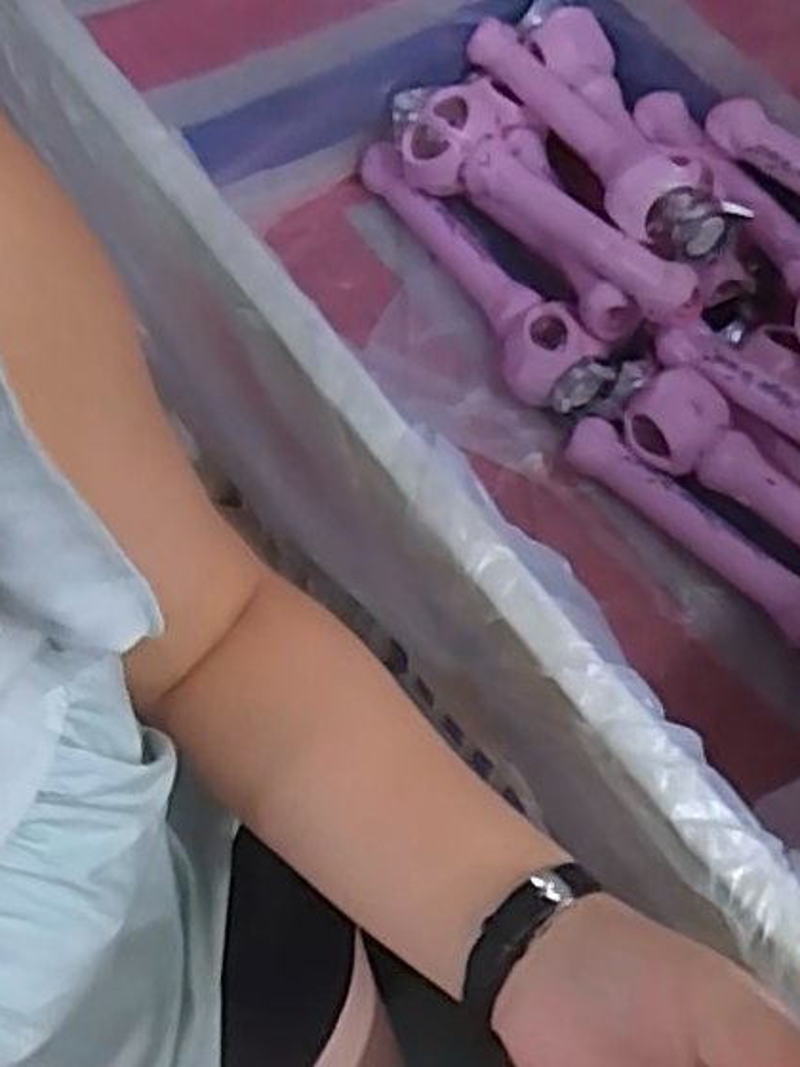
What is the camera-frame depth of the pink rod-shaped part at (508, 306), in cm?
99.0
